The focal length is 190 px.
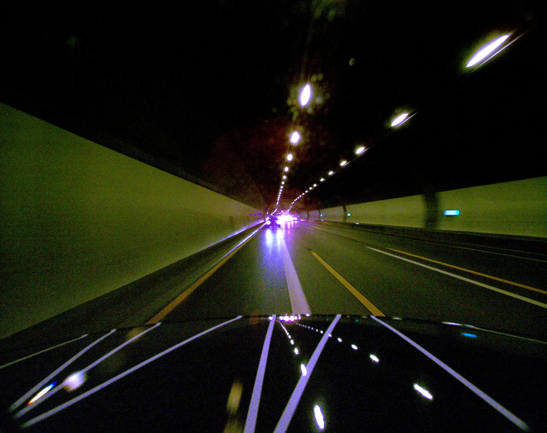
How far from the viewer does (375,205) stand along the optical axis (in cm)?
2443

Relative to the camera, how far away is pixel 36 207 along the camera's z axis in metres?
2.98

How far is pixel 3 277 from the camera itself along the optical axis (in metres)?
2.56

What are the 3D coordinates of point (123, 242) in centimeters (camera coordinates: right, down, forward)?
(-361, 58, 461)

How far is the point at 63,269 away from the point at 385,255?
1038cm

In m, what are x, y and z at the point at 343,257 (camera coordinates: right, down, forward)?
(3.05, 1.71, 8.55)

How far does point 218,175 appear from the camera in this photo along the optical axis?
34.5 feet

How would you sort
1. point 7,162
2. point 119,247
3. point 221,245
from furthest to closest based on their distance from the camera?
point 221,245 > point 119,247 > point 7,162

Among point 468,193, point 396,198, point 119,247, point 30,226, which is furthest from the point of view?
point 396,198

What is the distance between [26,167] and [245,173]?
12555 millimetres

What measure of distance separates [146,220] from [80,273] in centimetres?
222

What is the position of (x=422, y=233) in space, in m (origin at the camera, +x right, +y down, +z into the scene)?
(12.88, 1.32, 16.70)

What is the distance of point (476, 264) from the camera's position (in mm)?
7057

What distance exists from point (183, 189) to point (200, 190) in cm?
165

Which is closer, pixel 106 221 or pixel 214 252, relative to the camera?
pixel 106 221

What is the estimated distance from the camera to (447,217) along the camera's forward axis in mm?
14535

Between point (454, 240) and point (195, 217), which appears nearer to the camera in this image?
point (195, 217)

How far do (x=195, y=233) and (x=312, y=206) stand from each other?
173 ft

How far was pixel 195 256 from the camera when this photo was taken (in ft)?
26.0

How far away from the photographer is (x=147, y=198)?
5557 millimetres

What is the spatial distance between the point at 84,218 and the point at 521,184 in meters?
17.6

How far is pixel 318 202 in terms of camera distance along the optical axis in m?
49.6

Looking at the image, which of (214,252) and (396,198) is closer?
(214,252)
